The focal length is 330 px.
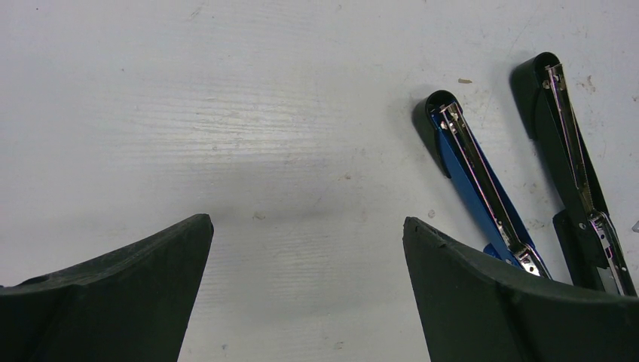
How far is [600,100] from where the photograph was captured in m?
0.291

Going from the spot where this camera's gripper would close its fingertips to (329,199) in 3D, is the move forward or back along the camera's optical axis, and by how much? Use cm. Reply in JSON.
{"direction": "forward", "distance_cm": 9.5}

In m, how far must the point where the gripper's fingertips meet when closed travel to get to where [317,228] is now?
0.096

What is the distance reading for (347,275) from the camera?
0.825 feet

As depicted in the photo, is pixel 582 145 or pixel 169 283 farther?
pixel 582 145

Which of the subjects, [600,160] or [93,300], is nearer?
[93,300]

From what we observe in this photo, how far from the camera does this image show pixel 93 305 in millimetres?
72

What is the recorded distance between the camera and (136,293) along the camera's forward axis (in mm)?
88

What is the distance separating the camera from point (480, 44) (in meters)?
0.261

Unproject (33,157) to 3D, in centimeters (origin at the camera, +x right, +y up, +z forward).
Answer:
(-17.8, 1.7, 20.1)

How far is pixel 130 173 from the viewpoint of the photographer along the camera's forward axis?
0.701ft

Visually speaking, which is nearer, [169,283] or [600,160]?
[169,283]

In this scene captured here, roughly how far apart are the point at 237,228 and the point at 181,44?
0.130 metres

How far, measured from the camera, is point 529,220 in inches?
11.19

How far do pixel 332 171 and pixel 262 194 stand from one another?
0.178 feet

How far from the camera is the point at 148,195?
21.7 cm

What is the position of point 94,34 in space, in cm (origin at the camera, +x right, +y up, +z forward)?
(-14.1, 9.5, 20.4)

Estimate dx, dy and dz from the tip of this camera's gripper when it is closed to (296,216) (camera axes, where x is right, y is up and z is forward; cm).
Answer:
(-1.0, -0.6, 9.0)

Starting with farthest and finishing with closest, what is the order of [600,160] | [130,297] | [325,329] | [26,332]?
[600,160], [325,329], [130,297], [26,332]

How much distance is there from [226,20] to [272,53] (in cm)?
3.7

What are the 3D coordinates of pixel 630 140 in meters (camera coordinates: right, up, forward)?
(0.293, 0.042, 0.302)

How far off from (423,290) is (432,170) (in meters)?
0.158

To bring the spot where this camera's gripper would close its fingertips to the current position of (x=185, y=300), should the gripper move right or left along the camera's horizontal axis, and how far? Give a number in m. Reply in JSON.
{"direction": "left", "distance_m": 0.044}

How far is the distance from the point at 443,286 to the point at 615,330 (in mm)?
55

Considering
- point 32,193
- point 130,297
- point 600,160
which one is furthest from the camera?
point 600,160

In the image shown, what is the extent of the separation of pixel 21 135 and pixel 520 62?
0.367 m

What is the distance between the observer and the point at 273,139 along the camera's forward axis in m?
0.232
